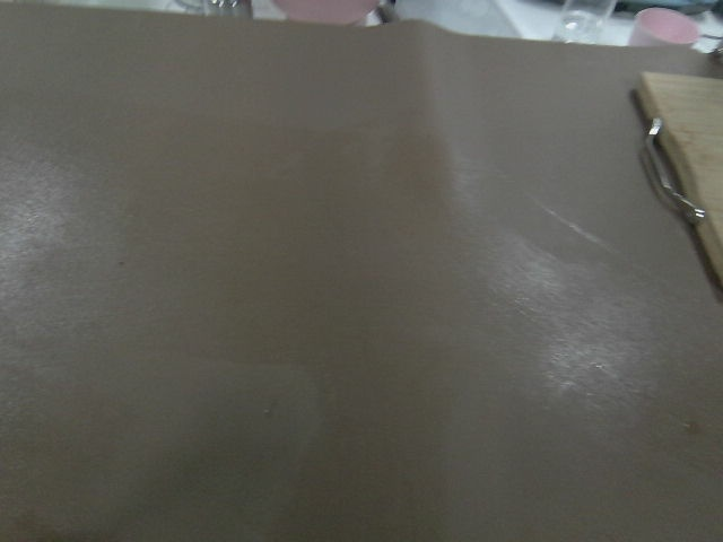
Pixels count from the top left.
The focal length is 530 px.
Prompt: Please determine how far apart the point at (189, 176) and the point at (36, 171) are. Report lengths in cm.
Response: Around 12.8 cm.

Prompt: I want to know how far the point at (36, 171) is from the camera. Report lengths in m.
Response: The camera is 0.441 m from the point at (36, 171).

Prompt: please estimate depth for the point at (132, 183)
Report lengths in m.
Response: It's about 0.437 m away.

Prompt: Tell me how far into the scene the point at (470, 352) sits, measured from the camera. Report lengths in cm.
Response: Its depth is about 35.1 cm.

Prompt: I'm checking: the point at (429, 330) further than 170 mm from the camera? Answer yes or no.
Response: yes

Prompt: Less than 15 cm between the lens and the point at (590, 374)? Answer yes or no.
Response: no

